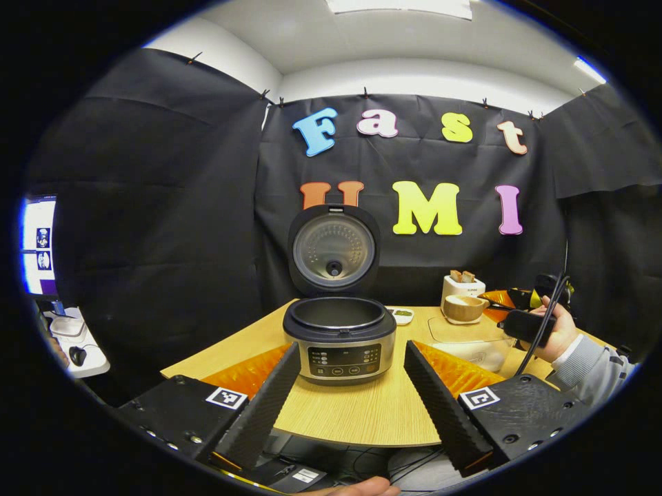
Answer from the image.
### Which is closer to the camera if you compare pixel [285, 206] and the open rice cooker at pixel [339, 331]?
The open rice cooker at pixel [339, 331].

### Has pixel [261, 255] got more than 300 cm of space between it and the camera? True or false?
False.

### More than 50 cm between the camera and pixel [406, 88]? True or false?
True.

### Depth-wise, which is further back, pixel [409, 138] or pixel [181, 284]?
Pixel [409, 138].

